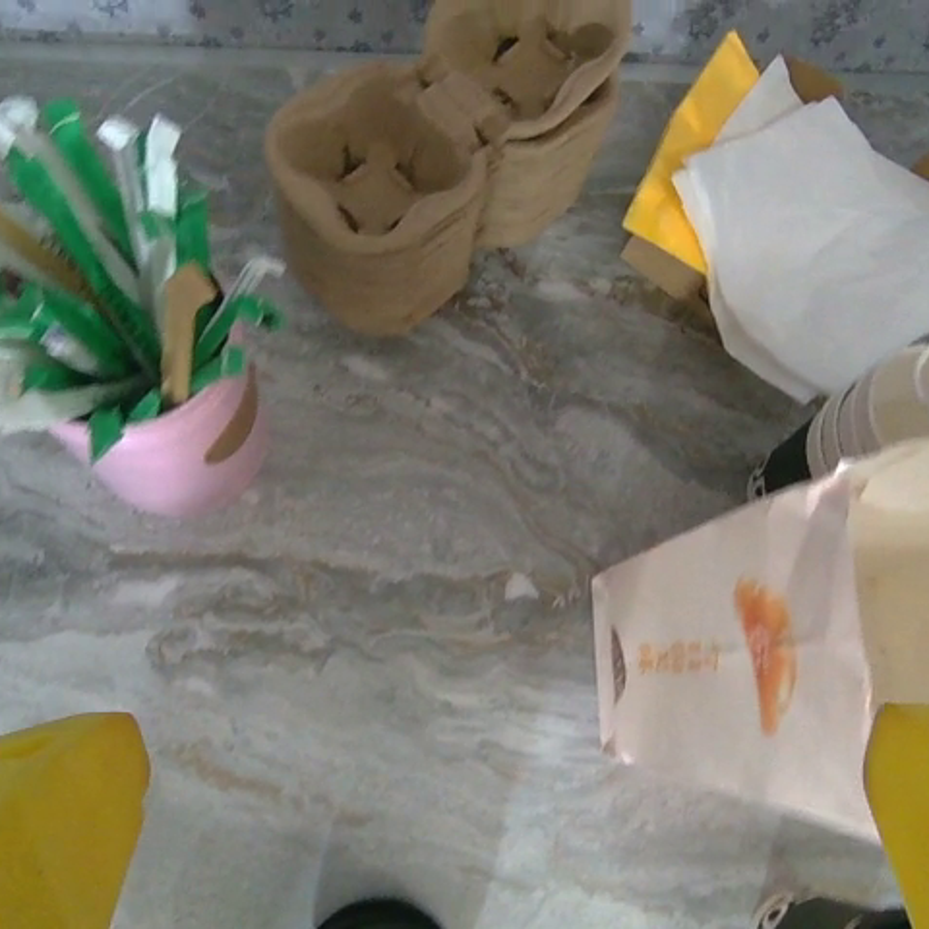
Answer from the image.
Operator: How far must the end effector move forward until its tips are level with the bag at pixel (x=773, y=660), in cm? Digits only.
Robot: 15.0
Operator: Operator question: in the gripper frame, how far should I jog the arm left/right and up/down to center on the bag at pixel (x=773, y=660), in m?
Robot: 0.099 to the right / 0.111 down
